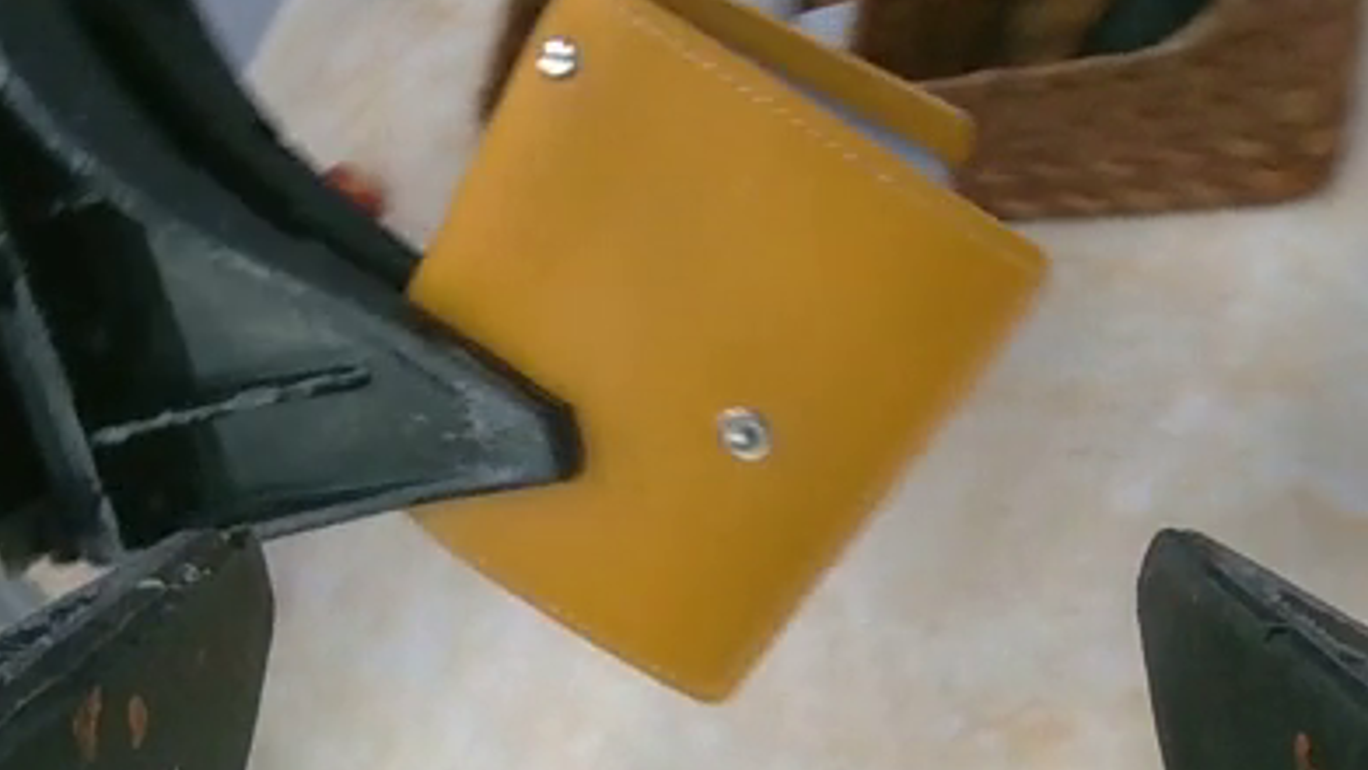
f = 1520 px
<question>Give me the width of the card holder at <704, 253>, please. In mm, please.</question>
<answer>83 millimetres</answer>
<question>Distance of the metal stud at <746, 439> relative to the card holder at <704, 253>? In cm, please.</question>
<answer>3.1 centimetres</answer>
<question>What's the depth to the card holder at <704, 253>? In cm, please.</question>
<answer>22.9 centimetres</answer>
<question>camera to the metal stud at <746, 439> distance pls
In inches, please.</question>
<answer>9.4 inches</answer>
